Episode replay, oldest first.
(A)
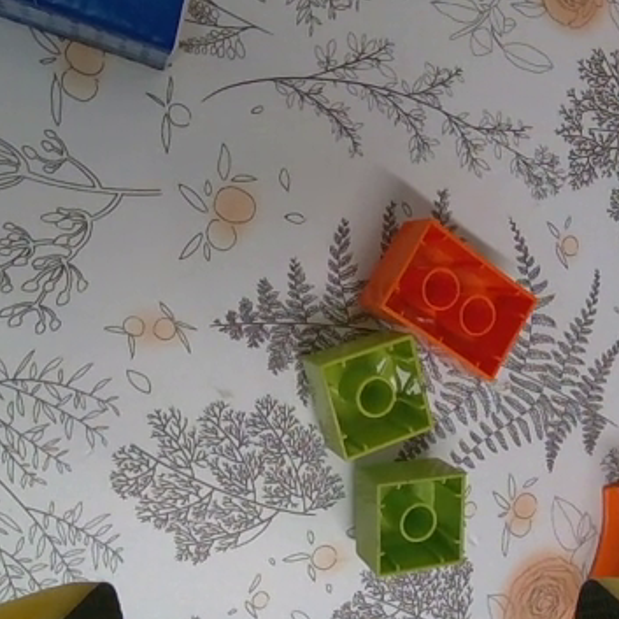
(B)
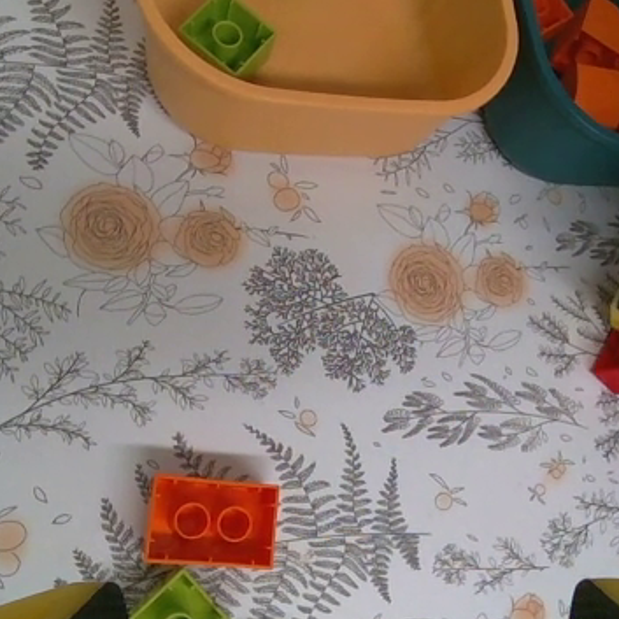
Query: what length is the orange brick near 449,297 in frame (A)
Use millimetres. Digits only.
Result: 51
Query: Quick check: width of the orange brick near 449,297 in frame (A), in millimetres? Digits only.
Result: 32
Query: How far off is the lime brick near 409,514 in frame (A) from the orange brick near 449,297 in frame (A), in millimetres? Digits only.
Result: 74
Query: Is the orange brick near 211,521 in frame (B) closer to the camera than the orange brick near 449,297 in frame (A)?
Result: No.
